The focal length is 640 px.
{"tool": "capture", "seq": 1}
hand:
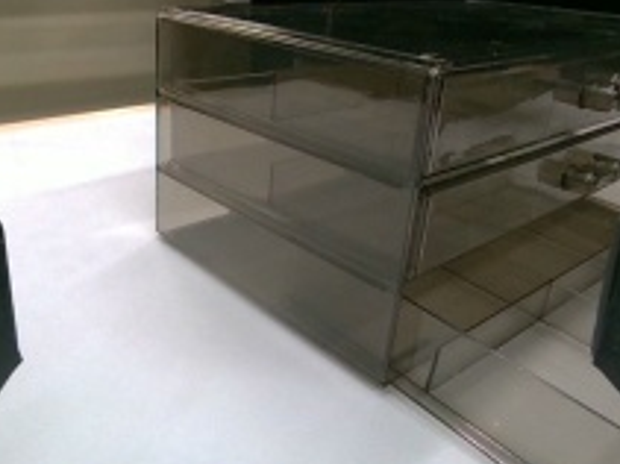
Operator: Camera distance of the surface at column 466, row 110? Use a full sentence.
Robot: The surface at column 466, row 110 has a depth from the camera of 193 mm.
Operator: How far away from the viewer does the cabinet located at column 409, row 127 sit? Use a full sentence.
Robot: The z-distance from the camera to the cabinet located at column 409, row 127 is 183 mm.
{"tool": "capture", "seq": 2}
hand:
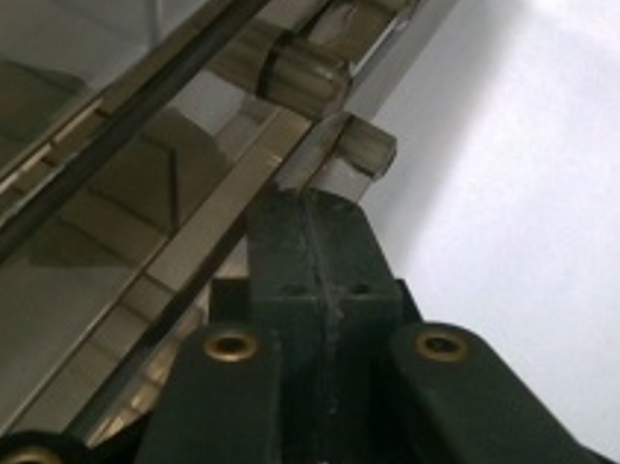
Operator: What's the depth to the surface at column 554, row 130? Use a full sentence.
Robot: The range from the camera to the surface at column 554, row 130 is 174 mm.
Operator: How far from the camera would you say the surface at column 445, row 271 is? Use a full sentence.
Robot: The surface at column 445, row 271 lies at roughly 143 mm from the camera.
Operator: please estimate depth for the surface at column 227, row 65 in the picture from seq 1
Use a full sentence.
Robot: Seen from the camera, the surface at column 227, row 65 in the picture from seq 1 lies at a depth of 228 mm.
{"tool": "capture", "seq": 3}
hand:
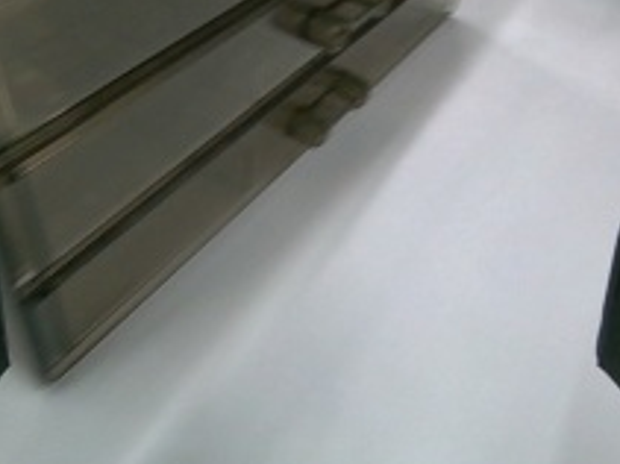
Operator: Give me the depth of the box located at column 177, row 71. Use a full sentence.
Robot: By my estimate, the box located at column 177, row 71 is 136 mm from the camera.
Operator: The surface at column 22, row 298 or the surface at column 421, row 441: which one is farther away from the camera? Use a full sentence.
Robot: Between the surface at column 421, row 441 and the surface at column 22, row 298, the one that lies farther from the camera is the surface at column 421, row 441.
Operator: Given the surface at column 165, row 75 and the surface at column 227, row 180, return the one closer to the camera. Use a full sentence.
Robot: Measured from the camera, the closer of the surface at column 165, row 75 and the surface at column 227, row 180 is the surface at column 165, row 75.
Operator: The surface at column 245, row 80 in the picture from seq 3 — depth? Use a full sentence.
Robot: The camera sees the surface at column 245, row 80 in the picture from seq 3 at a depth of 163 mm.
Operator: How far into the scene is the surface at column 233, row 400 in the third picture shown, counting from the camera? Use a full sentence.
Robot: Looking through the camera, the surface at column 233, row 400 in the third picture shown is about 161 mm away.
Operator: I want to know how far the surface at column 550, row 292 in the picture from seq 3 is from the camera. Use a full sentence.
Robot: The depth at the surface at column 550, row 292 in the picture from seq 3 is 201 mm.
